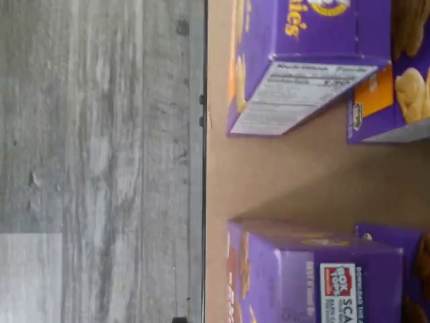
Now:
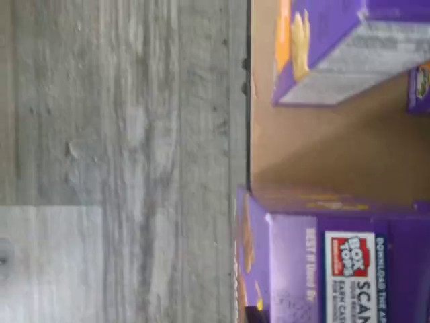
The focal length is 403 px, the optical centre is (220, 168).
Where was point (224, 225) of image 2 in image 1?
[182, 251]
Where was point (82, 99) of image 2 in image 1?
[49, 130]
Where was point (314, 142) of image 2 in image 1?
[263, 170]
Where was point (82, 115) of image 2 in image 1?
[47, 145]
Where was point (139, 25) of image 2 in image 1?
[105, 64]
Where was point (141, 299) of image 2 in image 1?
out of view
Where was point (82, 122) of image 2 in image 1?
[47, 151]
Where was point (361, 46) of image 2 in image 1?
[280, 81]
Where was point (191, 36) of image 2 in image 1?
[153, 75]
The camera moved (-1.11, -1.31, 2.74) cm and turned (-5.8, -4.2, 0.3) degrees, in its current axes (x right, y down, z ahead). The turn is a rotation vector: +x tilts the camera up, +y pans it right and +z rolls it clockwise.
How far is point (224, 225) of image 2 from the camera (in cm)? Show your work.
Match in image 1: (182, 251)
Lens distortion: small
With the camera's turn undone = (182, 251) rotated by (5.8, 4.2, -0.3) degrees = (212, 209)
Shift in y = 209 - 225 = -16 px
Pixels from centre = 209 - 168 = 41 px
Depth = (focal length * move down - pixels from centre * move ahead) / shift = (403 * (-1.31) - 41 * 2.74) / (-16) = (-527.93 - 112.34) / (-16) = -640.27 / (-16) = 40.0 cm
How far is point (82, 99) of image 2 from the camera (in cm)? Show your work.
Match in image 1: (49, 130)
Lens distortion: small
With the camera's turn undone = (49, 130) rotated by (5.8, 4.2, -0.3) degrees = (80, 91)
Shift in y = 91 - 99 = -8 px, too small to triangulate
Depth: about 38.5 cm
